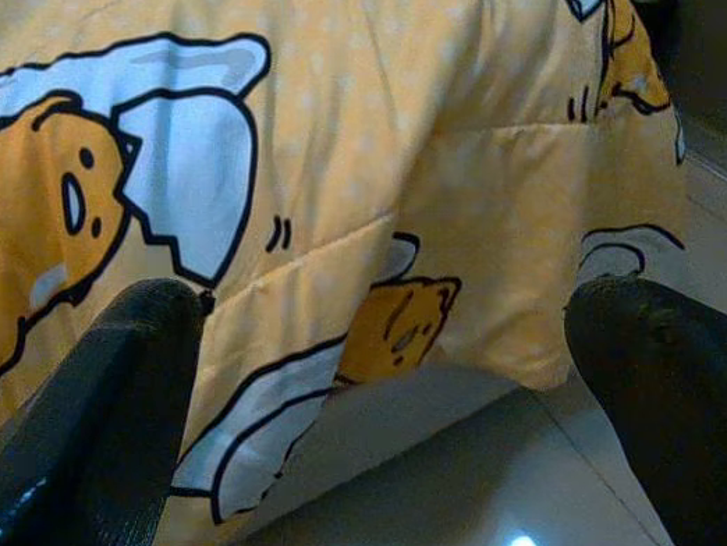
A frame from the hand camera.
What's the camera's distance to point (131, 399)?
~70 millimetres
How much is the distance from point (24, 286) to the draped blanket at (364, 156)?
~197 millimetres
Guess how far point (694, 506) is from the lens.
~76 millimetres
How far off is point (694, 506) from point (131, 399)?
~73 millimetres
